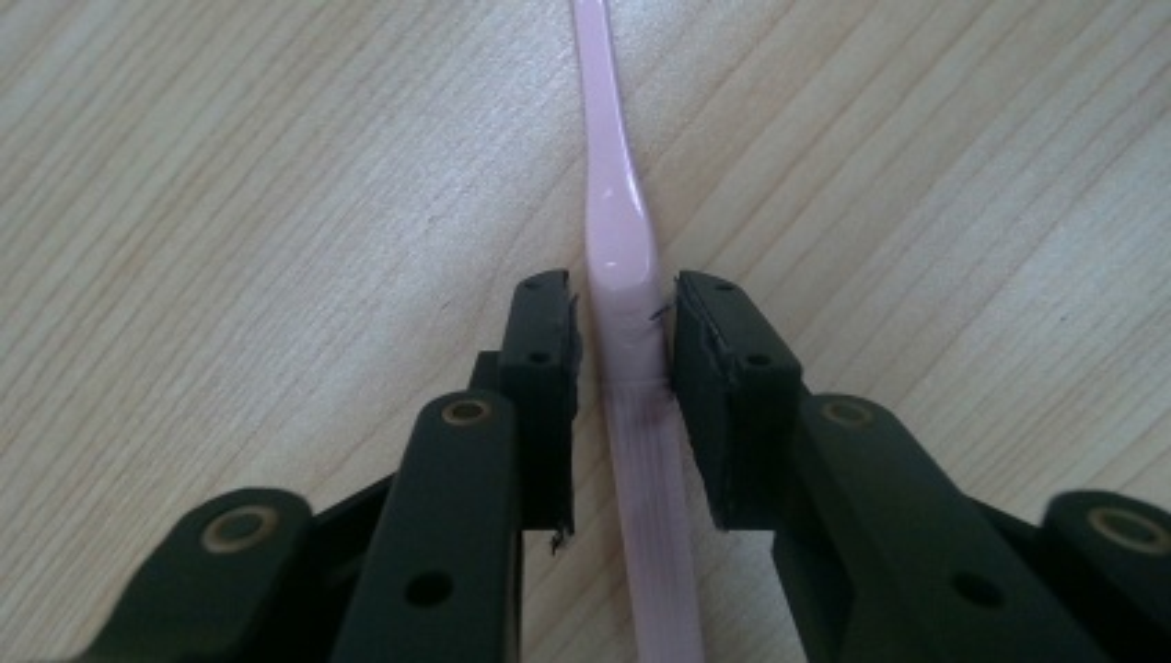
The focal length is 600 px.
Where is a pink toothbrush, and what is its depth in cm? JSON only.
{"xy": [617, 236], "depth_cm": 10.8}
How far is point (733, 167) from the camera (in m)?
0.109
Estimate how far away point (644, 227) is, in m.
0.109
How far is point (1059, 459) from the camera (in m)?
0.117
